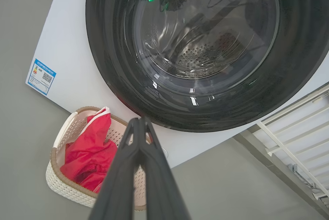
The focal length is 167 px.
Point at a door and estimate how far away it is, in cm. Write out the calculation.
Pixel: (110, 41)
Edge pixels: (92, 52), (326, 52)
Span in the image = 326 - 92 = 234 px
Physical span ≈ 44.6 cm
Depth = focal length * physical span / span in the image = 167 * 44.6 / 234 = 31.8 cm
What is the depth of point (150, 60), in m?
0.402
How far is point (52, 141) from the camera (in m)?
0.456
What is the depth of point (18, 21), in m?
0.620
